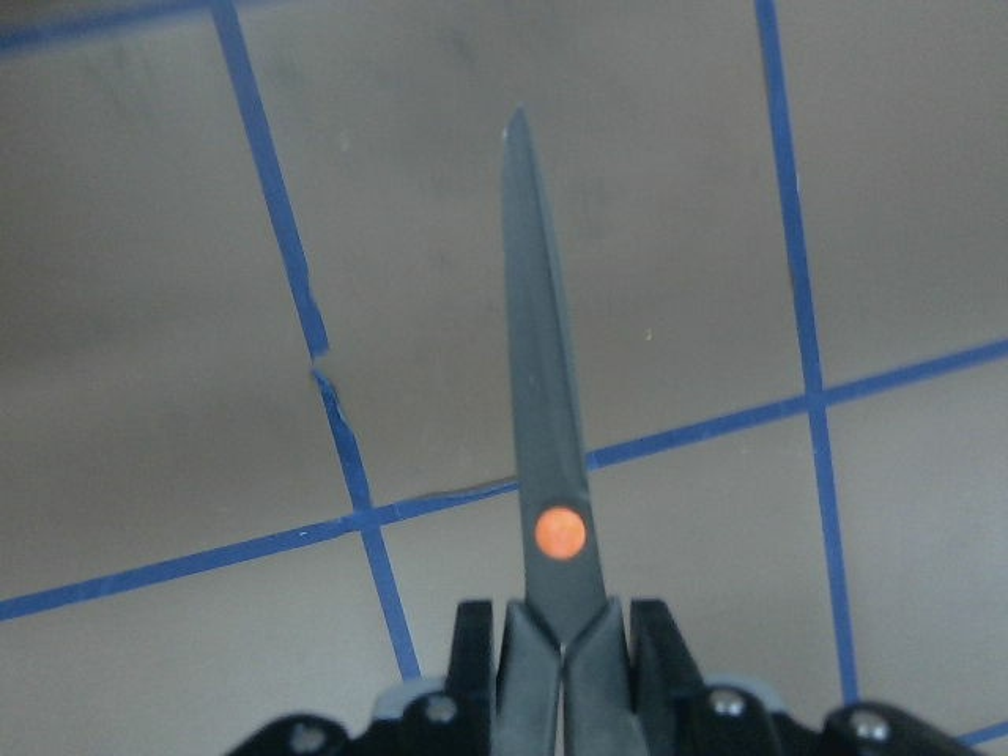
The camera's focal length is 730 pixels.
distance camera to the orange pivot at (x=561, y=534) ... 14 cm
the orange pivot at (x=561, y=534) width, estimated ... 1 cm
